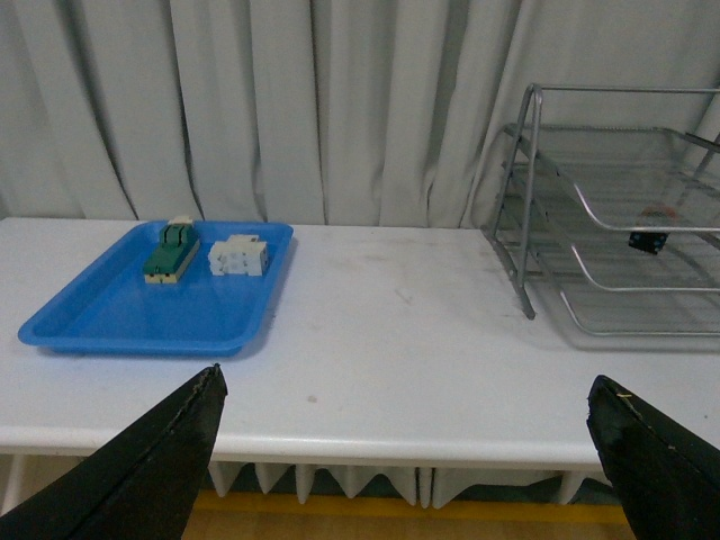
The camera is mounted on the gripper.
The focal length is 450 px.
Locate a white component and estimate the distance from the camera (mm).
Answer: column 239, row 254, 637 millimeters
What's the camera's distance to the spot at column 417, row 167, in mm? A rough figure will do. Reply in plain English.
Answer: The spot at column 417, row 167 has a depth from the camera of 726 millimeters.
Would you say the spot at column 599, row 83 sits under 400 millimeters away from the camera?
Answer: No.
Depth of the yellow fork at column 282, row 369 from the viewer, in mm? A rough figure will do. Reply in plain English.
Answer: I can't answer that: there isn't a yellow fork in the photo.
